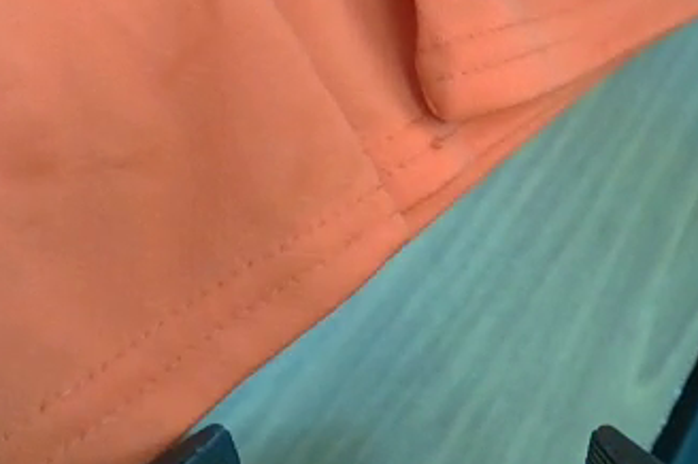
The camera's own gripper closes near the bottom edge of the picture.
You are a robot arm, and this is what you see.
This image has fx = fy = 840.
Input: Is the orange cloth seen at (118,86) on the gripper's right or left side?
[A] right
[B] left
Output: B
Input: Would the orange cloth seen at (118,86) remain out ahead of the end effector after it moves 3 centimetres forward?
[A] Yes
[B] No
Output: A
